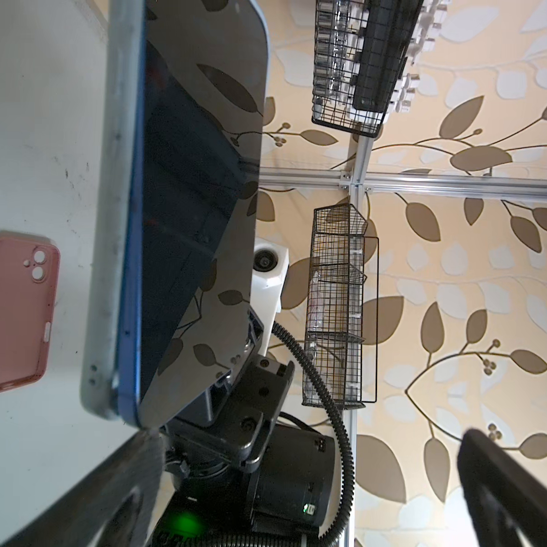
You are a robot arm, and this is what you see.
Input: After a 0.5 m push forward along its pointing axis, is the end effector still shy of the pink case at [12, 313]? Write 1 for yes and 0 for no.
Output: 0
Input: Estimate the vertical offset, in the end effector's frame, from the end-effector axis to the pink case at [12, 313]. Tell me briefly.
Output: Move the gripper 0.097 m down.
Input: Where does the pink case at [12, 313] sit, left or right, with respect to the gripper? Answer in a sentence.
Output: To center on the pink case at [12, 313], the arm must translate left.
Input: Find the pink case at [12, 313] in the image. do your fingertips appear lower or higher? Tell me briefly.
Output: In the image, the fingertips appear lower than the pink case at [12, 313].
